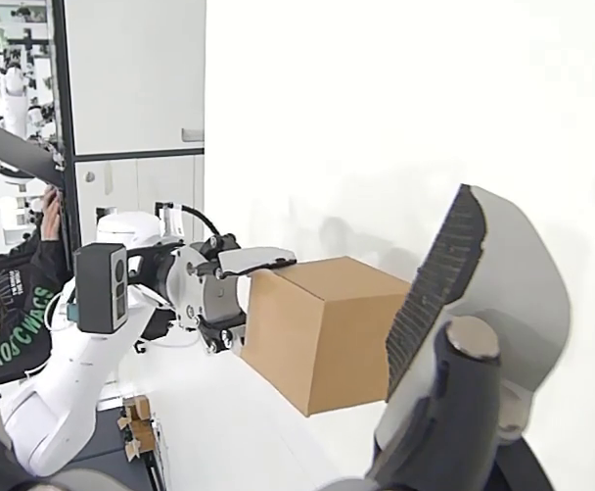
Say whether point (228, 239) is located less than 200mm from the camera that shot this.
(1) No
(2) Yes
1
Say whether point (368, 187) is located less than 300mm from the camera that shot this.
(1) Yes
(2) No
2
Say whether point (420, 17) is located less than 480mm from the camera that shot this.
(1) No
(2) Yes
2
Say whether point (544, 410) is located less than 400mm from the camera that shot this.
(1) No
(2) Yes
2
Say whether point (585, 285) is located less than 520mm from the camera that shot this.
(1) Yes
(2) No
1
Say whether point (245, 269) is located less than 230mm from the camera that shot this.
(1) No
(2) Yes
1
